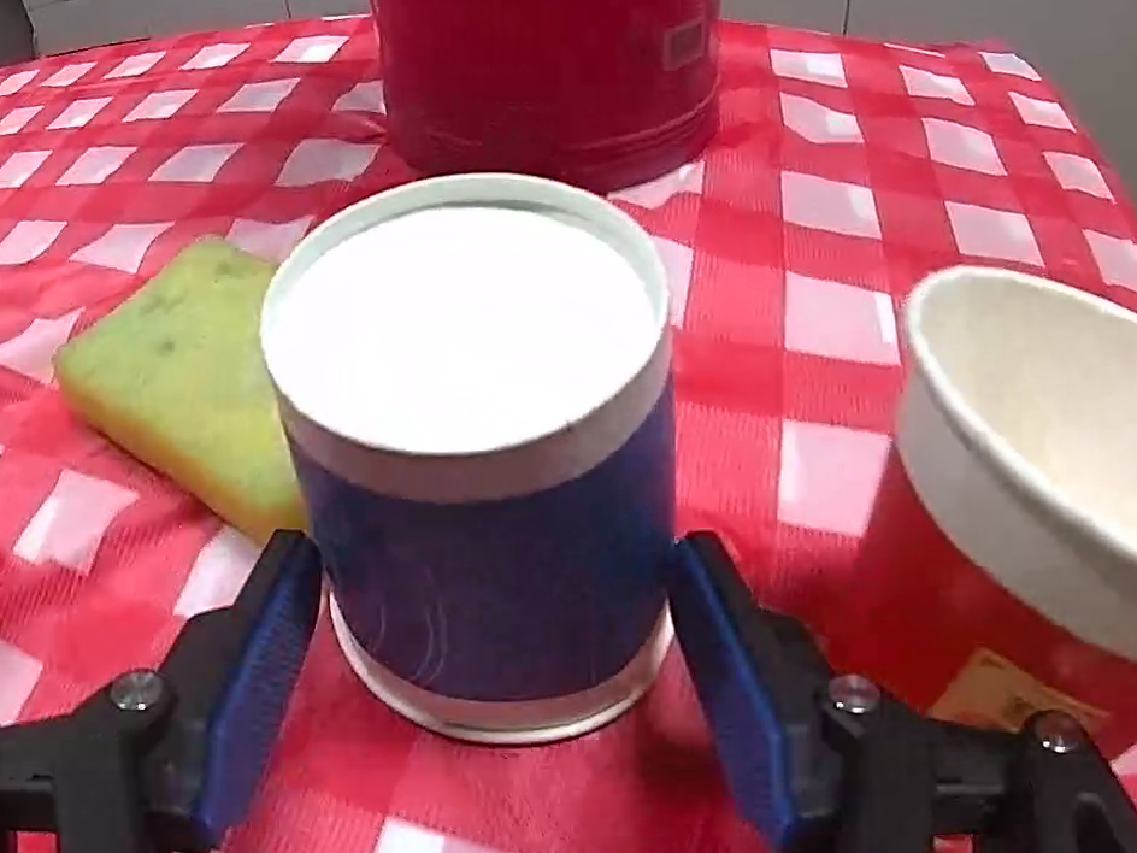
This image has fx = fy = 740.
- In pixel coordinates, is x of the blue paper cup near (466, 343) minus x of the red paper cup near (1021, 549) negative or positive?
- Negative.
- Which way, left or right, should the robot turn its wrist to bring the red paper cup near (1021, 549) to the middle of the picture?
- Right.
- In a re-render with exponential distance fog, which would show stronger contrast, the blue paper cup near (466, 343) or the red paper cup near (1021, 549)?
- The red paper cup.
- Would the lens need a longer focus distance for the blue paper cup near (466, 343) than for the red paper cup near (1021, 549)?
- Yes.
